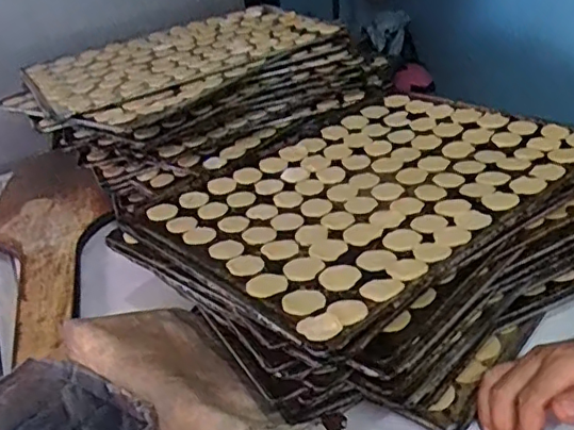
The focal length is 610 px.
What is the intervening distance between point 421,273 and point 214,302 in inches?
7.05

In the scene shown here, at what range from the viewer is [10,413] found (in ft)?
1.809

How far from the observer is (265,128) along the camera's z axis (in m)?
0.893

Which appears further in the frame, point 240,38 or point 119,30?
point 119,30

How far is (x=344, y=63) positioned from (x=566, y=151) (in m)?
0.382

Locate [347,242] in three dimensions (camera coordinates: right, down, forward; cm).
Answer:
(5.6, 2.5, 55.6)

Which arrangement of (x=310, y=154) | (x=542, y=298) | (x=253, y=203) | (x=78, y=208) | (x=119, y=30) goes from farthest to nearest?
(x=119, y=30), (x=78, y=208), (x=310, y=154), (x=253, y=203), (x=542, y=298)

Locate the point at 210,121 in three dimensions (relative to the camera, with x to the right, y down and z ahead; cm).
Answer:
(-10.4, -12.7, 83.2)

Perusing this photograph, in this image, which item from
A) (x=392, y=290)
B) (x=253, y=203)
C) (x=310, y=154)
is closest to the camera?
(x=392, y=290)

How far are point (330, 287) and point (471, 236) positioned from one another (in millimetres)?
135

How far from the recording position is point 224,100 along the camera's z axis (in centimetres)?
84.1

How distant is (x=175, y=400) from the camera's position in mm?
509

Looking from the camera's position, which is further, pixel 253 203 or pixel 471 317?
pixel 253 203

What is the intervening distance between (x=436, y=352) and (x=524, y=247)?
0.144 metres

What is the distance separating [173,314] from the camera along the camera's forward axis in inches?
24.78

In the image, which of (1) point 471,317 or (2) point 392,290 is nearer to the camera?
(2) point 392,290

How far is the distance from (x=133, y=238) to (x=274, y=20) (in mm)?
597

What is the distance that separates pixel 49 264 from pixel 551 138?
64.2cm

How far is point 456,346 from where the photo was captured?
52.4 centimetres

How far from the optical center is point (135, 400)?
1.746 feet

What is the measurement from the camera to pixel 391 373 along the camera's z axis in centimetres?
45.4

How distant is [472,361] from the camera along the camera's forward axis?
546 mm

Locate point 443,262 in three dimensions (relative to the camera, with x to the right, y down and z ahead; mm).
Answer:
(129, 39, 497)
